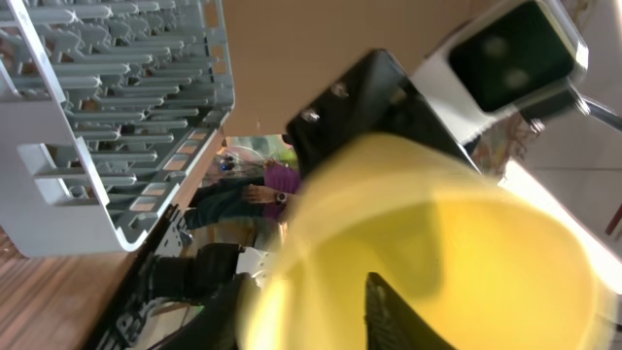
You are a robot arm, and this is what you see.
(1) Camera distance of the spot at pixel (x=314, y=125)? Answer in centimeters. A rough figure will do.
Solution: 16 cm
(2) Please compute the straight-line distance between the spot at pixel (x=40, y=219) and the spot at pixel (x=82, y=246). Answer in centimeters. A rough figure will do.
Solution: 4 cm
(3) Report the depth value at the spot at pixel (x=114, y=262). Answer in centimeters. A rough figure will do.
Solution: 44 cm
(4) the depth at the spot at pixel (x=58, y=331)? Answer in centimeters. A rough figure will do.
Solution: 35 cm
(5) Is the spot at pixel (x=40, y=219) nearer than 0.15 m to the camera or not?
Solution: no
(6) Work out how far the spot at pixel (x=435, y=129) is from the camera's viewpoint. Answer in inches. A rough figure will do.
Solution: 6 in
